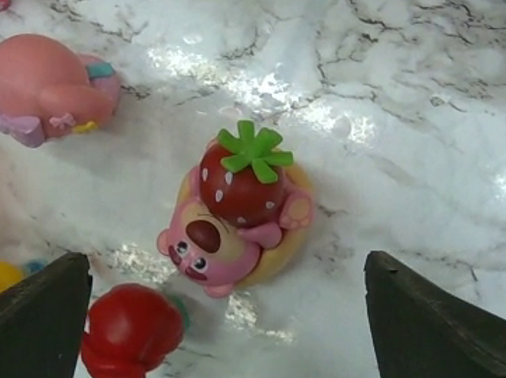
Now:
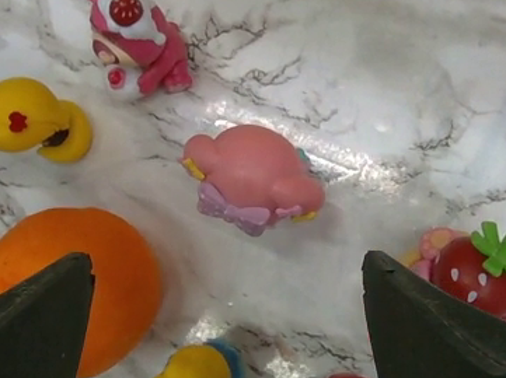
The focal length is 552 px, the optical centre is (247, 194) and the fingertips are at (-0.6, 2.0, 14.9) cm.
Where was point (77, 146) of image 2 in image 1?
out of view
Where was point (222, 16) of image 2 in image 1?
out of view
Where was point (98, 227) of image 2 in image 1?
out of view
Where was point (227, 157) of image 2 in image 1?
out of view
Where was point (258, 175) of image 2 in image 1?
[27, 83]
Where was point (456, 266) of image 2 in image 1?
[206, 166]
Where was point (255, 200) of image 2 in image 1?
[25, 109]
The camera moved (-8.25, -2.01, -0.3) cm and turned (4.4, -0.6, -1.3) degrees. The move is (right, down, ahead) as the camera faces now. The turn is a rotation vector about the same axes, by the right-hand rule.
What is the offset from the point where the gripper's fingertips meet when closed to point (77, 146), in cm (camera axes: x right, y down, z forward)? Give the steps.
Match in image 1: out of view, so can't triangulate
Estimated depth ≈ 27.8 cm
Right of the camera = (x - centre x) × depth / focal length = (77 - 247) × 27.8 / 552 = -8.6 cm
Down from the camera = (y - centre y) × depth / focal length = (146 - 194) × 27.8 / 552 = -2.4 cm
Offset = (right, down, depth) - fingertips = (-8.6, -2.4, 27.8) - (-0.6, 2.0, 14.9) = (-8.0, -4.4, 12.9) cm
Would closing now pinch that exact spot? no
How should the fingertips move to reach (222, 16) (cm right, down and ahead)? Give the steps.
Match in image 1: out of view, so can't triangulate
Estimated depth ≈ 27.9 cm
Right of the camera = (x - centre x) × depth / focal length = (222 - 247) × 27.9 / 552 = -1.3 cm
Down from the camera = (y - centre y) × depth / focal length = (16 - 194) × 27.9 / 552 = -9.0 cm
Offset = (right, down, depth) - fingertips = (-1.3, -9.0, 27.9) - (-0.6, 2.0, 14.9) = (-0.7, -11.0, 13.0) cm
Would closing now pinch that exact spot? no
